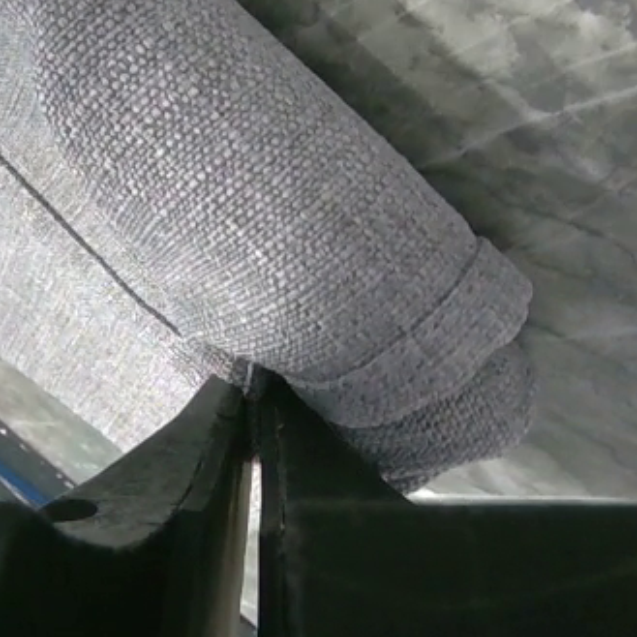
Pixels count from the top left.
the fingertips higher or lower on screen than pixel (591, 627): Higher.
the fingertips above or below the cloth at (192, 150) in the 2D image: Below.
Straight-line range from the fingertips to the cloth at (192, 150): 6.6 centimeters.
